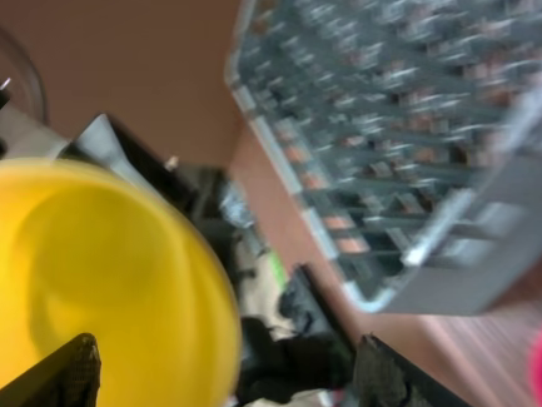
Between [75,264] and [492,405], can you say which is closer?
[75,264]

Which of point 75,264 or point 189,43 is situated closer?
point 75,264

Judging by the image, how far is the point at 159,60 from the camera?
712mm

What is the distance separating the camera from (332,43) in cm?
50.4

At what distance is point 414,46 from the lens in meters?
0.413

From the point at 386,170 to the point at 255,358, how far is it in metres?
0.241

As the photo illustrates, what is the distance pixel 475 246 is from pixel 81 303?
0.268m

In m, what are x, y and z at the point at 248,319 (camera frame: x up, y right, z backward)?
(-0.131, -0.027, -0.458)

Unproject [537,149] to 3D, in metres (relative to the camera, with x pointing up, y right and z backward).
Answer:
(0.031, 0.151, -0.249)

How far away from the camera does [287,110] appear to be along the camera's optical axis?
0.559 metres

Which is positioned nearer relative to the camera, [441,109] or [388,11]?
[441,109]

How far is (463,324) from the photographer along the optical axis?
37.7 centimetres

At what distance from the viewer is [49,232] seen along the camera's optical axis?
0.374 feet

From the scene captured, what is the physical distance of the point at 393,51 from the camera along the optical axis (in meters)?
0.428

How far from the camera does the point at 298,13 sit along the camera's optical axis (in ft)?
1.783

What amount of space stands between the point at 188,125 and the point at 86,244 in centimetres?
72.2

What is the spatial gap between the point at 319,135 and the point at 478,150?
20.2 centimetres
